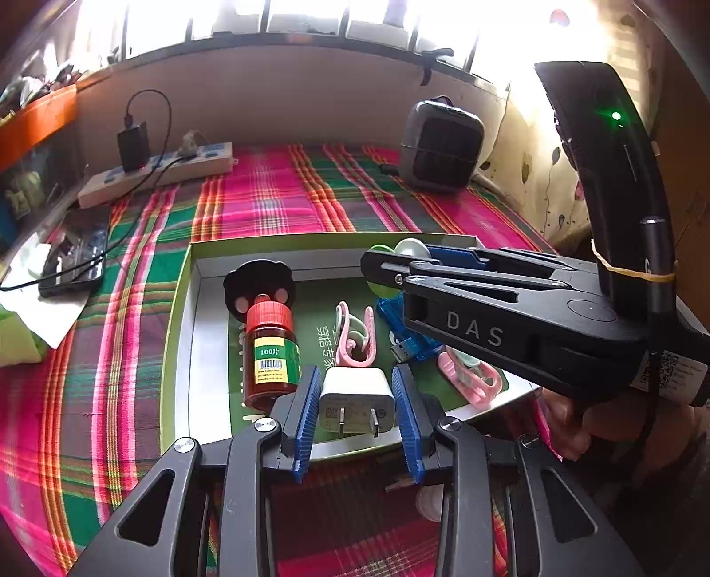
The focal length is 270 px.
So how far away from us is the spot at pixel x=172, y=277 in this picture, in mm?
186
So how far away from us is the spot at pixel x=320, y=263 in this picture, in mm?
205
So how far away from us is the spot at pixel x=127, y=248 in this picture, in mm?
197
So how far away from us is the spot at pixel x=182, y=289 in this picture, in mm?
146
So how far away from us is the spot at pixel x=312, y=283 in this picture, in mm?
205
